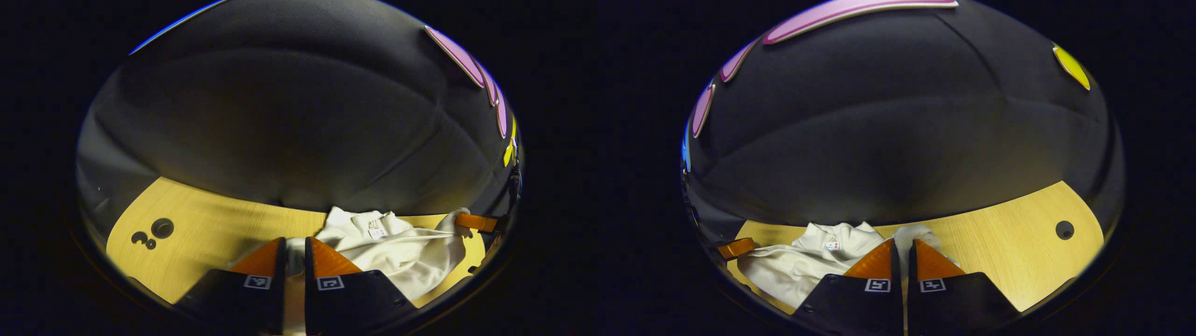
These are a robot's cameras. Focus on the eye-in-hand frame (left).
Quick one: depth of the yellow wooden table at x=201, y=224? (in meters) 0.201 meters
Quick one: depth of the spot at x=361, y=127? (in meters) 0.126 meters
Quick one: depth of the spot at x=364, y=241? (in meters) 0.219 meters
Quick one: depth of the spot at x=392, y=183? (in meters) 0.180 meters
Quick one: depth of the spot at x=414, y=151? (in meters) 0.132 meters
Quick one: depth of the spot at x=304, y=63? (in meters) 0.086 meters
